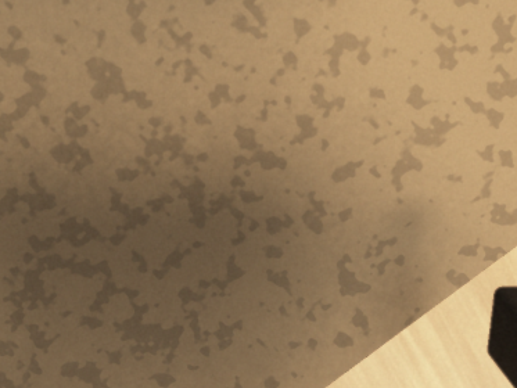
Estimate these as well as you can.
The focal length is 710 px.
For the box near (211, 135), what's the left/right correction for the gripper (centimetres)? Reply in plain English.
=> From here, 0.8 centimeters right.
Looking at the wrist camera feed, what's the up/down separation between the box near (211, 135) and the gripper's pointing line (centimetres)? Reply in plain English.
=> It's 1.7 centimeters up.
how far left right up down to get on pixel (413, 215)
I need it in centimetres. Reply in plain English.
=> Needs 4.6 centimeters right and 0.1 centimeters up to point at pixel (413, 215).
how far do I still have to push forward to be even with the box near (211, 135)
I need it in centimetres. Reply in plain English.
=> That'd be 3.6 centimeters.
